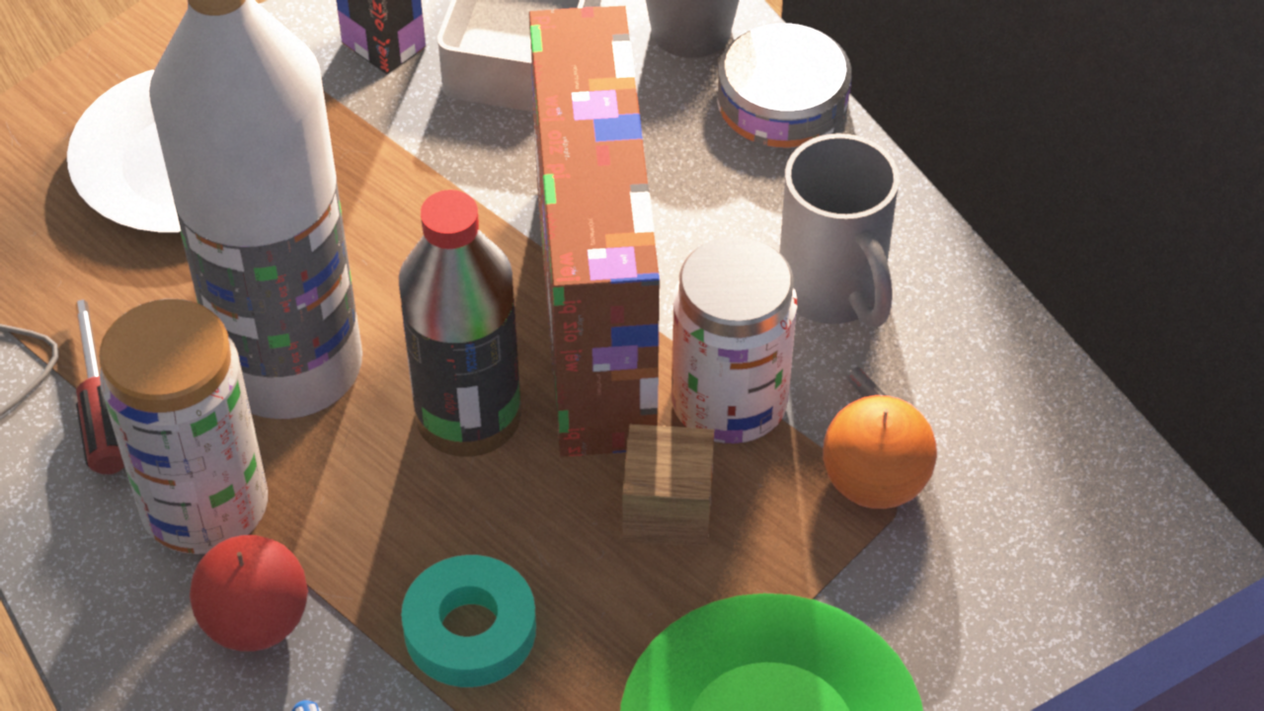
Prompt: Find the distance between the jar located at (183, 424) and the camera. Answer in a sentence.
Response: The depth is 3.9 ft.

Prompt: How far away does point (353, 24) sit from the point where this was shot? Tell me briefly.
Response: Close to 4.9 ft.

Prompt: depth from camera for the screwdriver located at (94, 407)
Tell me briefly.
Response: Depth: 4.3 ft.

